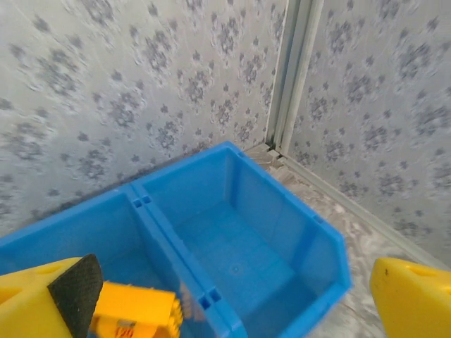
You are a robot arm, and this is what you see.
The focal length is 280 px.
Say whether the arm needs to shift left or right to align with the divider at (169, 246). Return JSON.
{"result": "left"}
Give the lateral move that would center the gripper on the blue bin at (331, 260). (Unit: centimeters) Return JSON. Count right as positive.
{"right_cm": 11.2}
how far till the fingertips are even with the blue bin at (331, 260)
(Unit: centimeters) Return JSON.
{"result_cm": 16.7}
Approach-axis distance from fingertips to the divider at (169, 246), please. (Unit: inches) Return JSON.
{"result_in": 5.7}
